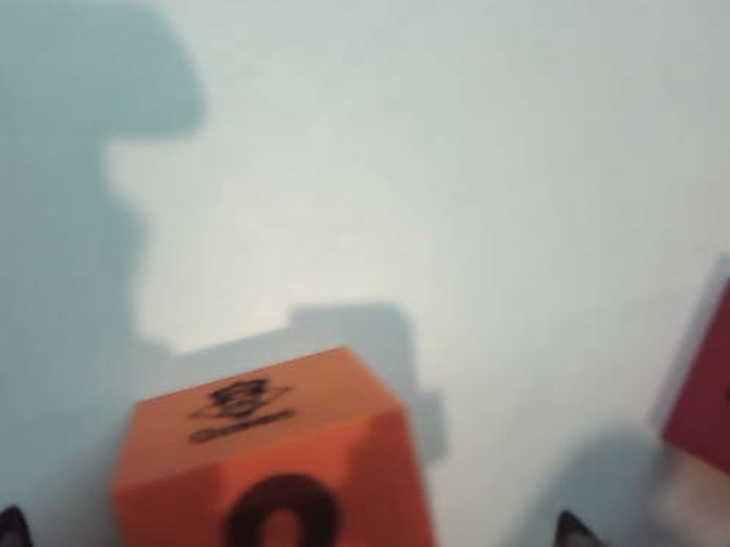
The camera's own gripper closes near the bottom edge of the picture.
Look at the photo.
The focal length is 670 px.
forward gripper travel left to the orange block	1.1 cm.
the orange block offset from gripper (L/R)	Left 0.5 cm.
